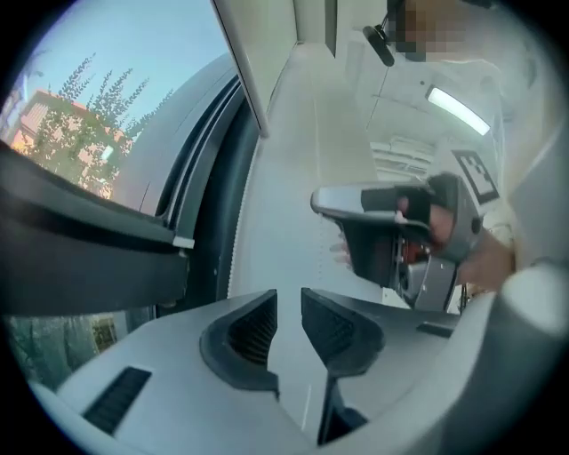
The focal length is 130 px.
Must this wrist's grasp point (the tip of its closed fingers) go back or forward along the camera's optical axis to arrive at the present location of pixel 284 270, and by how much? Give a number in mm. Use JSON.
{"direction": "forward", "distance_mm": 69}

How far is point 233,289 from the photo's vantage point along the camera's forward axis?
0.18 m

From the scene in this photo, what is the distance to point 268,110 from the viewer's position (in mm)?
273

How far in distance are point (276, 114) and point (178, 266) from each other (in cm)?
36.5

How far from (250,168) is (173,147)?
0.437ft

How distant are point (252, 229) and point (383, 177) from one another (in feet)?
7.38

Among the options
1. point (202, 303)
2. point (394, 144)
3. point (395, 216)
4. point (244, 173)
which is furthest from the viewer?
point (394, 144)

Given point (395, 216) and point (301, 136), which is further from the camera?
point (301, 136)

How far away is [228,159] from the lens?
0.658 feet

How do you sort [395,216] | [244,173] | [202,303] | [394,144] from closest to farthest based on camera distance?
[395,216] < [202,303] < [244,173] < [394,144]

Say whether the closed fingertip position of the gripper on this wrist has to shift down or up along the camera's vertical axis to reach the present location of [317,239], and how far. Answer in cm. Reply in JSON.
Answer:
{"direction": "up", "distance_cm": 3.5}

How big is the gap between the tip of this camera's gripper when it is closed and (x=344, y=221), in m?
0.07

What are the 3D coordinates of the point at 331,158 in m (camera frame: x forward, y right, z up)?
(0.214, 0.079, 0.119)

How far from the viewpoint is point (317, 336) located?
8.2 centimetres

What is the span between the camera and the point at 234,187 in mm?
190

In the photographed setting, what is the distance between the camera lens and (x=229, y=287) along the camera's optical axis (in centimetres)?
17.9

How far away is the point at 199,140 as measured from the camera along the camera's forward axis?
6.31 inches

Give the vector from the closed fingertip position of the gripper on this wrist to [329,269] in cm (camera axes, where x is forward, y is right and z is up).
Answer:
(6.3, 5.1, -0.5)

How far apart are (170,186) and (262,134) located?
207 millimetres

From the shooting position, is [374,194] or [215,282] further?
[215,282]

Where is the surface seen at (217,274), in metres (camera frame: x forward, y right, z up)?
(0.159, -0.090, -0.063)

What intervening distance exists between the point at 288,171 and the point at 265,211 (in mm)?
80

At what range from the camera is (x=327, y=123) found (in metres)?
0.24

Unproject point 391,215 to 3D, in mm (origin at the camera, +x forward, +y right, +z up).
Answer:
(83, 77, 8)

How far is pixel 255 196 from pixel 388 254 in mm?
201

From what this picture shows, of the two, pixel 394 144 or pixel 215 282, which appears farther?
pixel 394 144

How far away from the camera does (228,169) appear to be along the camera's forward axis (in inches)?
7.73
